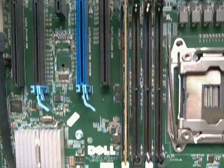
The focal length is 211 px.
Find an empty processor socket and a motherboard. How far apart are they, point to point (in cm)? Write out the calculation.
Empty processor socket: pixel (212, 96), depth ~ 18.8 cm
Motherboard: pixel (71, 137), depth ~ 20.1 cm
Offset in the image plane ~ 13.3 cm
Depth offset = 20.1 - 18.8 = 1.3 cm
Distance = sqrt(offset in the image plane**2 + depth offset**2) = sqrt(13.3**2 + 1.3**2) = 13.4 cm
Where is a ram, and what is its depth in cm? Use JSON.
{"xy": [125, 77], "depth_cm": 18.0}
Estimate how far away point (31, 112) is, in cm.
20.3
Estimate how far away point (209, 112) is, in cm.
18.8
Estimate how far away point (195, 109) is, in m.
0.189
